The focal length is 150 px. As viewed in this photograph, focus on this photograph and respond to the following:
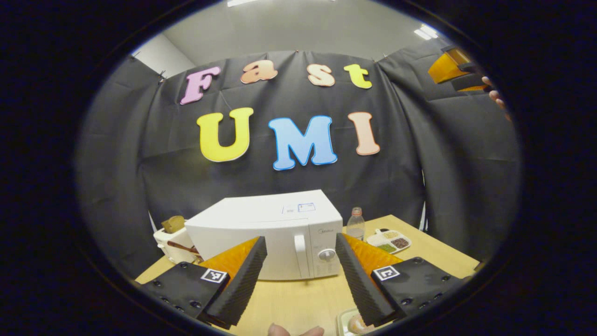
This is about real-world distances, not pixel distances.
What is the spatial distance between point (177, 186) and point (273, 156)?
63.7 centimetres

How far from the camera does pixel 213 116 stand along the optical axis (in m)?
0.732

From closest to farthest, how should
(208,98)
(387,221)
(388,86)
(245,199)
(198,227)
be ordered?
1. (198,227)
2. (245,199)
3. (387,221)
4. (208,98)
5. (388,86)

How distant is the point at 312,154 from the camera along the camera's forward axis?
0.829 metres

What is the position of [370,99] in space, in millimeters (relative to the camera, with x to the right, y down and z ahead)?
(524, -594, 887)

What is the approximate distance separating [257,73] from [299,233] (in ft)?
3.507

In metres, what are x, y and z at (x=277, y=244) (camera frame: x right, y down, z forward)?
(-0.051, 0.206, 0.320)

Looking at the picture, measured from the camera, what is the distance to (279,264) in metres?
0.326

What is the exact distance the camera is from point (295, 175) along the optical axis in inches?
32.09

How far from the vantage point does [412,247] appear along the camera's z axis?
0.378m

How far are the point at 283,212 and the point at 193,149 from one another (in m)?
0.702

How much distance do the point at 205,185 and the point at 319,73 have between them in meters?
1.124

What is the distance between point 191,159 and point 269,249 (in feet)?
2.379

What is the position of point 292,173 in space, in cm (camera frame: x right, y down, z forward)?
(-3.4, 1.8, 81.3)

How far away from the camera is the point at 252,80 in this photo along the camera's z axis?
786mm

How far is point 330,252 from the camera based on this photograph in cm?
32.0

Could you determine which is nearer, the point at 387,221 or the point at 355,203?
the point at 387,221

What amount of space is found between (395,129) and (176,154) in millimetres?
1465

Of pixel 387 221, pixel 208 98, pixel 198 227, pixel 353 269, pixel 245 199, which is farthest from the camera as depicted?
pixel 208 98

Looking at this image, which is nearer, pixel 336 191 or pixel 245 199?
pixel 245 199

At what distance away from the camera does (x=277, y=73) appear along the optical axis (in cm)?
80.1

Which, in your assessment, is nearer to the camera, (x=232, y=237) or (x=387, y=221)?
(x=232, y=237)

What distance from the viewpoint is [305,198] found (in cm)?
51.4
